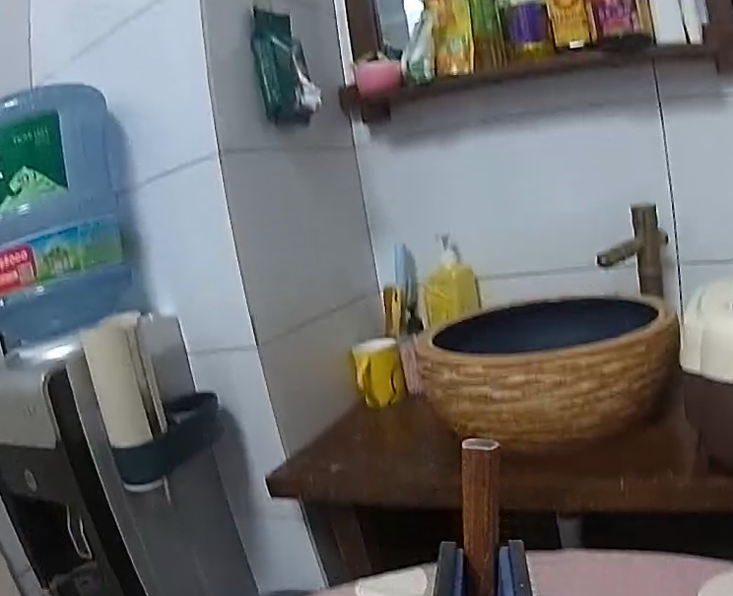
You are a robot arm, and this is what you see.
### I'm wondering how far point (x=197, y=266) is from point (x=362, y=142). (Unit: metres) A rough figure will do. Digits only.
0.46

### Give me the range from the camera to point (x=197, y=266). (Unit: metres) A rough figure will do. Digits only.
0.94

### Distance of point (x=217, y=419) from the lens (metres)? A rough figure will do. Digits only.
0.92

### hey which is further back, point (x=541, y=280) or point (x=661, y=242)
point (x=541, y=280)

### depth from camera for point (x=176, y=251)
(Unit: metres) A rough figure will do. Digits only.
0.96

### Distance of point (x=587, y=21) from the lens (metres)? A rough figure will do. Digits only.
0.89

